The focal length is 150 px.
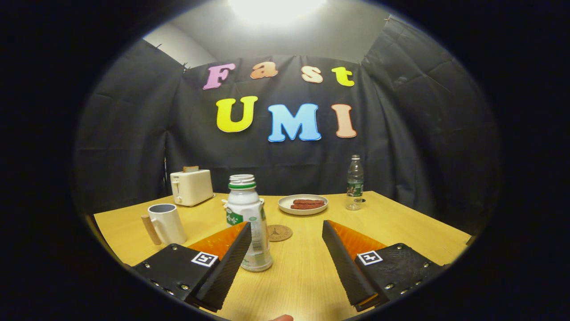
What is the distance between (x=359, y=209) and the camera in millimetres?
478

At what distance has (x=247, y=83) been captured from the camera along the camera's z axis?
0.894m

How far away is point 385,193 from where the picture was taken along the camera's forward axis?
824mm

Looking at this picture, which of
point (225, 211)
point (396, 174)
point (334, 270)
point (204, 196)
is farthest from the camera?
point (396, 174)

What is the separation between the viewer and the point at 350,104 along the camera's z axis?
0.902 meters

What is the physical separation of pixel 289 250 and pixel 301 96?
3.257 feet

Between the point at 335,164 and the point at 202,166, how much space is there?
92.1cm

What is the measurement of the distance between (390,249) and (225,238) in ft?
0.418

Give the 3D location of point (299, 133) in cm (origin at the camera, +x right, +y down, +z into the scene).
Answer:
(7.3, -23.5, 90.3)

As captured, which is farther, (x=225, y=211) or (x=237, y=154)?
(x=237, y=154)

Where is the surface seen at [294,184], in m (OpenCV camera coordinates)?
(0.039, 0.133, 0.912)

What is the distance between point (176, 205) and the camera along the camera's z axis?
1.681 ft

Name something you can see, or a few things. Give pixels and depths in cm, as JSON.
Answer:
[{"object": "uncapped white bottle", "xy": [247, 214], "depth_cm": 17.9}]

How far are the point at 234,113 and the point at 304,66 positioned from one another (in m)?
0.707

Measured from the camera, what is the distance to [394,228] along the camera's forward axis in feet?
0.968

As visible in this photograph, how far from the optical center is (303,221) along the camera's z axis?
0.435m

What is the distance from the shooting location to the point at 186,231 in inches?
11.37

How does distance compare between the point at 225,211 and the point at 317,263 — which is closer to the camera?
the point at 317,263
